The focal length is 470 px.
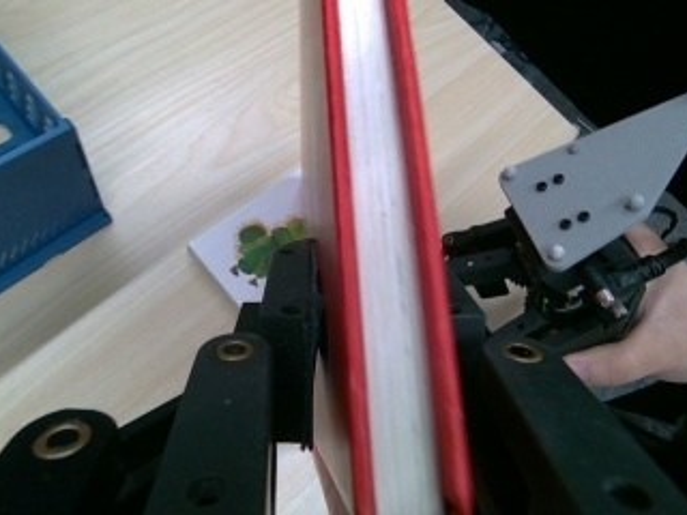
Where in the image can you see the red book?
(374,162)

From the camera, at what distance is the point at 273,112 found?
1.169 feet

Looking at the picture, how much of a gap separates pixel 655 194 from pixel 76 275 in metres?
0.296

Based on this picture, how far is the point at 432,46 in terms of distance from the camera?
1.414ft

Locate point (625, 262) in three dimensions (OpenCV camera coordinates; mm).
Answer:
(117, 2, 201)

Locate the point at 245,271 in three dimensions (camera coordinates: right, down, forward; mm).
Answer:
(-62, 9, 291)

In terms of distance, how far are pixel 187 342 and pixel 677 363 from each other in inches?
10.46

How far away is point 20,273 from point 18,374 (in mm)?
58

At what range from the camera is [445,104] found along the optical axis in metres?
0.411

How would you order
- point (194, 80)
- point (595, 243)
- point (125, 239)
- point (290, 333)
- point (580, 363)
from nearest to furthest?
point (290, 333), point (595, 243), point (580, 363), point (125, 239), point (194, 80)

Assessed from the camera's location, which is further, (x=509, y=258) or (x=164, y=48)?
(x=164, y=48)

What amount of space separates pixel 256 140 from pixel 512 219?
0.641ft

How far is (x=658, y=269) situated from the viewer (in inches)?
8.06

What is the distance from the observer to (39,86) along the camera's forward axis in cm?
30.7

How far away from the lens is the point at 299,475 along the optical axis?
275 millimetres

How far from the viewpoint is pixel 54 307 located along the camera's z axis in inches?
10.36

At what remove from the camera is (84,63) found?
0.322m

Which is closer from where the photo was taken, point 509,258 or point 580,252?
point 580,252
